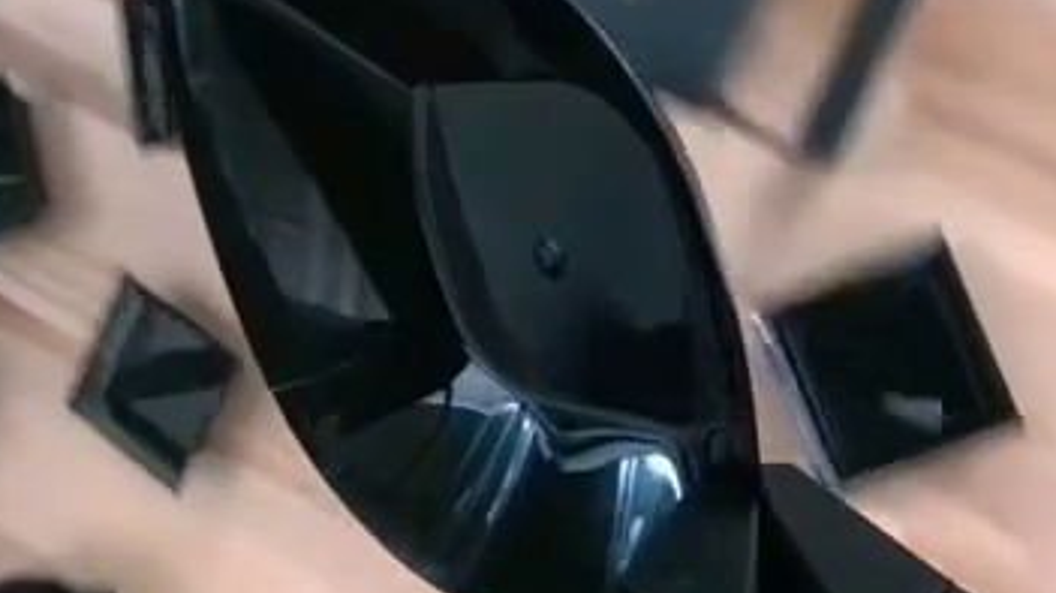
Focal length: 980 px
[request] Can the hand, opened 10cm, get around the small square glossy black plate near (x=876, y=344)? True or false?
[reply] True
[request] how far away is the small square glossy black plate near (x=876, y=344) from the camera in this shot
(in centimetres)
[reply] ~29.8cm
